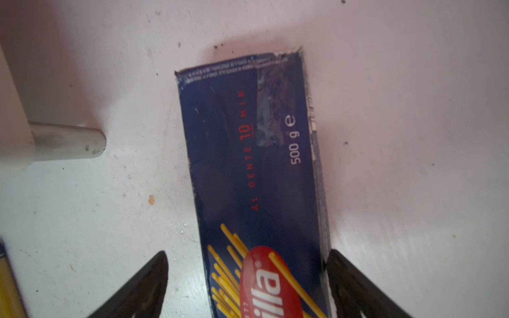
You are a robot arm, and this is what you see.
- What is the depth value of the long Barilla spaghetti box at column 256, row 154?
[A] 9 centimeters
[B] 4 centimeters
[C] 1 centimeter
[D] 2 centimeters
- [A] 9 centimeters
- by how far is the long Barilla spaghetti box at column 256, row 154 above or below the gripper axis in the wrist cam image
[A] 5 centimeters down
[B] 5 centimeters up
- [B] 5 centimeters up
